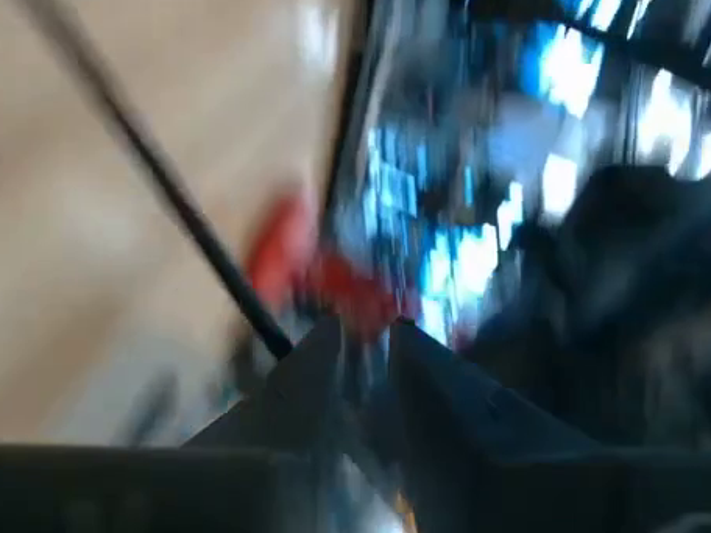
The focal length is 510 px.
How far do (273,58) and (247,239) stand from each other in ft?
0.56

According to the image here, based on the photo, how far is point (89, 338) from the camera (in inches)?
11.84

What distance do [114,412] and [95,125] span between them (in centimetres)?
19.8

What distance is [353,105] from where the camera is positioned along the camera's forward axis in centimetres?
61.4

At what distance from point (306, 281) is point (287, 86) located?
254 millimetres

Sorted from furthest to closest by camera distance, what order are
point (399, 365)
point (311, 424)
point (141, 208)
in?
1. point (141, 208)
2. point (399, 365)
3. point (311, 424)

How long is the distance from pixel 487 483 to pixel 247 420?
0.03 meters

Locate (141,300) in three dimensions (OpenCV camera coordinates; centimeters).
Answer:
(-14.9, 2.3, 34.1)

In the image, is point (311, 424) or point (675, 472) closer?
point (675, 472)

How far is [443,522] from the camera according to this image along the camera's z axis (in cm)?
7.7

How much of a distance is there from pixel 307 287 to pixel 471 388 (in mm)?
552

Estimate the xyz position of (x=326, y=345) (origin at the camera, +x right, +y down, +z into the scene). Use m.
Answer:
(-0.005, 0.014, 0.090)

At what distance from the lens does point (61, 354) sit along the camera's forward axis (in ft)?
0.92

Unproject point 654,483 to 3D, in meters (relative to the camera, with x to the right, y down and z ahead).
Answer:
(0.021, 0.016, 0.037)

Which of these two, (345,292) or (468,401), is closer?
(468,401)

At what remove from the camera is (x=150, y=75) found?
258 millimetres

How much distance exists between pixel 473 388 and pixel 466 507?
1.6 centimetres

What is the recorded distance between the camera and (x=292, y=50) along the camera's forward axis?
40.6 cm

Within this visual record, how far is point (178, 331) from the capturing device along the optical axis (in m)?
0.42

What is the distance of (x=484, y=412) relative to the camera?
69 millimetres

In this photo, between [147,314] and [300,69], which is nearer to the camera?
[147,314]

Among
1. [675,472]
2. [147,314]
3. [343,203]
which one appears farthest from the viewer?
[343,203]

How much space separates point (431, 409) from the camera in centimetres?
8.1
